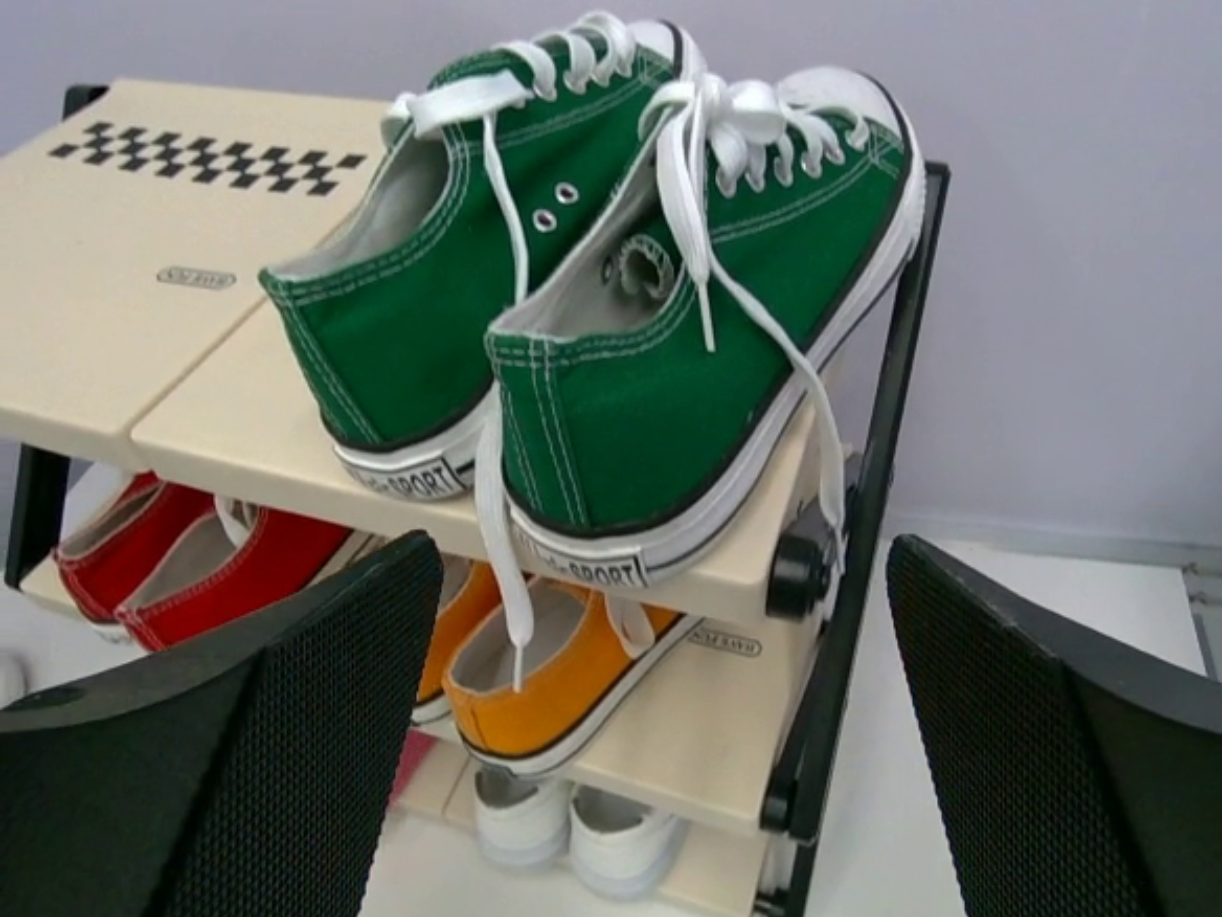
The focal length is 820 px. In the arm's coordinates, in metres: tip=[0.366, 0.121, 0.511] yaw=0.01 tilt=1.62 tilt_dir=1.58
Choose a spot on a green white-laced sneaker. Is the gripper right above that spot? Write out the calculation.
Green white-laced sneaker: at (509, 155)
Spot straight below the gripper: (684, 709)
Gap right in the picture ≈ -0.048 m
Gap up in the picture ≈ 0.151 m
Picture right, in the arm's axes = (cos(yaw), sin(yaw)) = (cos(0.01), sin(0.01)) = (1.000, 0.010)
Picture up, in the arm's axes = (-sin(yaw), cos(yaw)) = (-0.010, 1.000)
Move = gap right × picture right + gap up × picture up = -0.048 × (1.000, 0.010) + 0.151 × (-0.010, 1.000) = (-0.050, 0.151) m
Target = tip + move = (0.366, 0.121) + (-0.050, 0.151) = (0.316, 0.272) m
Length of the move = √((-0.050)² + 0.151²) = 0.159 m
Lined up (within 0.02 m)? 0.159 ≥ 0.02, so no
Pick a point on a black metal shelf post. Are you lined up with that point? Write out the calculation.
Black metal shelf post: at (802, 773)
Spot straight below the gripper: (684, 709)
Gap right in the picture ≈ 0.041 m
Gap up in the picture ≈ 0.059 m (measured in the arm's xy plane; from this camera angle, the point appears below the landing spot)
Picture right, in the arm's axes = (cos(yaw), sin(yaw)) = (cos(0.01), sin(0.01)) = (1.000, 0.010)
Picture up, in the arm's axes = (-sin(yaw), cos(yaw)) = (-0.010, 1.000)
Move = gap right × picture right + gap up × picture up = 0.041 × (1.000, 0.010) + 0.059 × (-0.010, 1.000) = (0.040, 0.059) m
Target = tip + move = (0.366, 0.121) + (0.040, 0.059) = (0.406, 0.180) m
Length of the move = √(0.040² + 0.059²) = 0.071 m
Lined up (within 0.02 m)? 0.071 ≥ 0.02, so no
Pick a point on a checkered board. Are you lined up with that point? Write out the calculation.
Checkered board: at (170, 155)
Spot straight below the gripper: (684, 709)
Gap right in the picture ≈ -0.269 m
Gap up in the picture ≈ 0.315 m
Picture right, in the arm's axes = (cos(yaw), sin(yaw)) = (cos(0.01), sin(0.01)) = (1.000, 0.010)
Picture up, in the arm's axes = (-sin(yaw), cos(yaw)) = (-0.010, 1.000)
Move = gap right × picture right + gap up × picture up = -0.269 × (1.000, 0.010) + 0.315 × (-0.010, 1.000) = (-0.272, 0.312) m
Target = tip + move = (0.366, 0.121) + (-0.272, 0.312) = (0.094, 0.433) m
Length of the move = √((-0.272)² + 0.312²) = 0.414 m
Lined up (within 0.02 m)? 0.414 ≥ 0.02, so no
